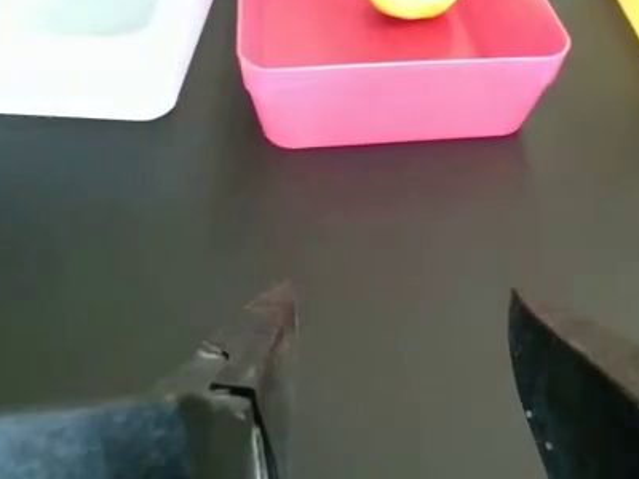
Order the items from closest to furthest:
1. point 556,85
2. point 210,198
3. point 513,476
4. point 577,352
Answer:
point 577,352 < point 513,476 < point 210,198 < point 556,85

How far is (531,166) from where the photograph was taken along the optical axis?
1.053 ft

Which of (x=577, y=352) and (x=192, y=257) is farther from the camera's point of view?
(x=192, y=257)

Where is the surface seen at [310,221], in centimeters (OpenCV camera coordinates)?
(-0.4, -1.1, 30.2)

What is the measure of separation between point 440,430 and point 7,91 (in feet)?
1.058

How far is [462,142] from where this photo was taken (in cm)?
33.5

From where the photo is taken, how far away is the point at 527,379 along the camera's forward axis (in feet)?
0.287

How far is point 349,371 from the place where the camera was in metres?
0.250

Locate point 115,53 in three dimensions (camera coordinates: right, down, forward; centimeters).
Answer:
(-11.4, -10.5, 30.2)

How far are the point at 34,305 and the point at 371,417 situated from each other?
7.01 inches

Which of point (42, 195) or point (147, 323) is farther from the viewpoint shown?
point (42, 195)

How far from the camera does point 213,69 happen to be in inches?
14.96

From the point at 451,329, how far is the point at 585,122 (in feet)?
0.629

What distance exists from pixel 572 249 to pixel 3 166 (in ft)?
1.122

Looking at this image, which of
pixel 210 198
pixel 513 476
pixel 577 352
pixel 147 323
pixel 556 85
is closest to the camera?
pixel 577 352

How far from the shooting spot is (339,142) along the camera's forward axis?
332 millimetres

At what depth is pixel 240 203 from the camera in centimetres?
31.1

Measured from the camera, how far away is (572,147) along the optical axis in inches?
12.96

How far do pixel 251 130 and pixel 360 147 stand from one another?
7.2 centimetres

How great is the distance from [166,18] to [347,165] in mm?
139

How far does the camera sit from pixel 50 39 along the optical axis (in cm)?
30.0

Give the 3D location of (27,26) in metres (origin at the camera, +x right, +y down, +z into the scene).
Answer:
(-0.223, -0.164, 0.414)

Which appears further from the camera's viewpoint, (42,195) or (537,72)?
(42,195)
